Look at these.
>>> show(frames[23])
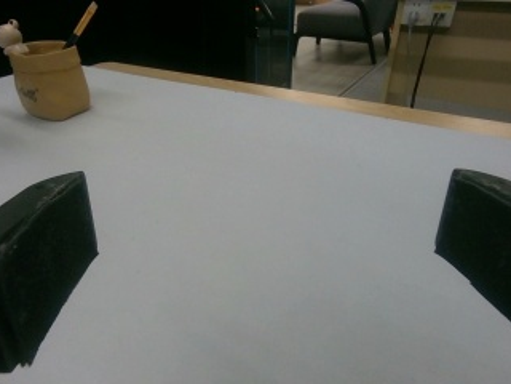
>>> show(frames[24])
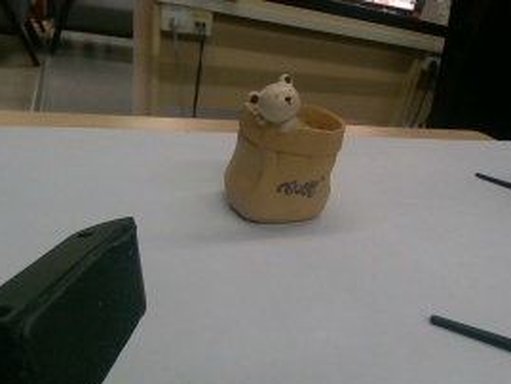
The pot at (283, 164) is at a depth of 28.7 cm.
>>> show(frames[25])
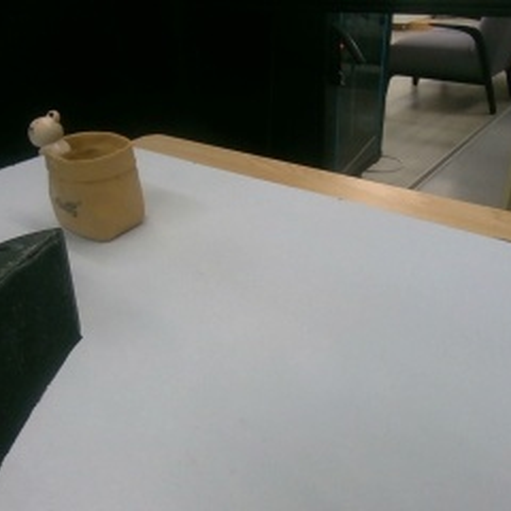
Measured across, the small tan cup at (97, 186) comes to 7.6 cm.
